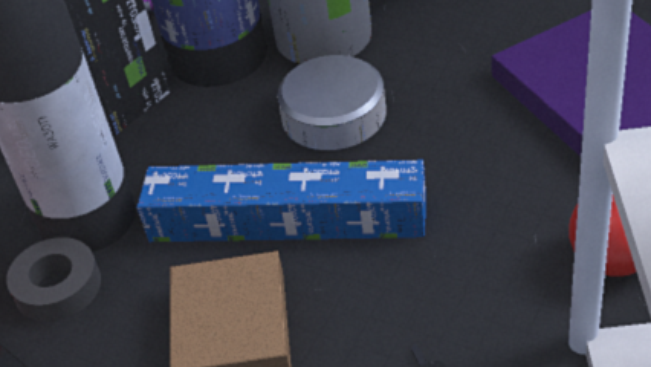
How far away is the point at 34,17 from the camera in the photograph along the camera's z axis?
71.2cm

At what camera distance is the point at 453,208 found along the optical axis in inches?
32.66

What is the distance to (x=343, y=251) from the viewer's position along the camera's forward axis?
2.665 feet

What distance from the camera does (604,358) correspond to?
0.703m

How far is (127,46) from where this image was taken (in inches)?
35.56

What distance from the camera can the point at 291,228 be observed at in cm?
81.7
